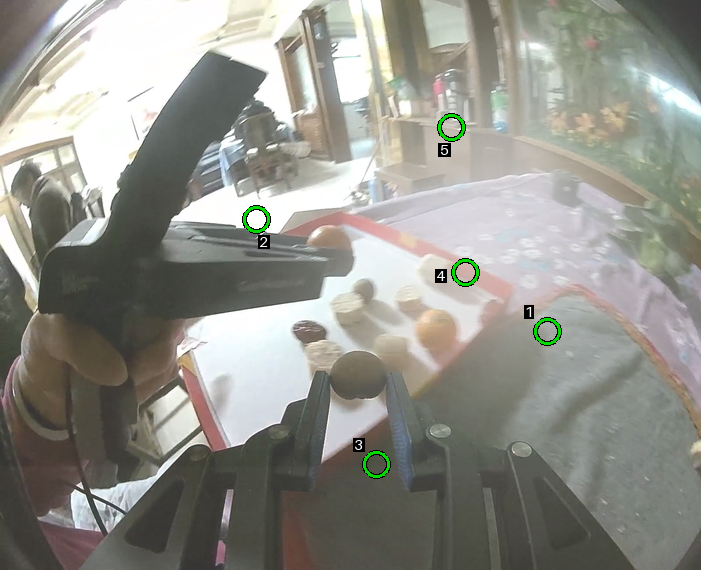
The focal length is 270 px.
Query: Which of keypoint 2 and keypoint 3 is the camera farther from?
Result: keypoint 2
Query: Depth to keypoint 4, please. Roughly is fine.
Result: roughly 25 centimetres
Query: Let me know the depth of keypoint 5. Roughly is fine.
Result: roughly 121 centimetres
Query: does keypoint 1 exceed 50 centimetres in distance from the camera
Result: no
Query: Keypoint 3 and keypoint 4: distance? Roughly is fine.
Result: roughly 19 centimetres
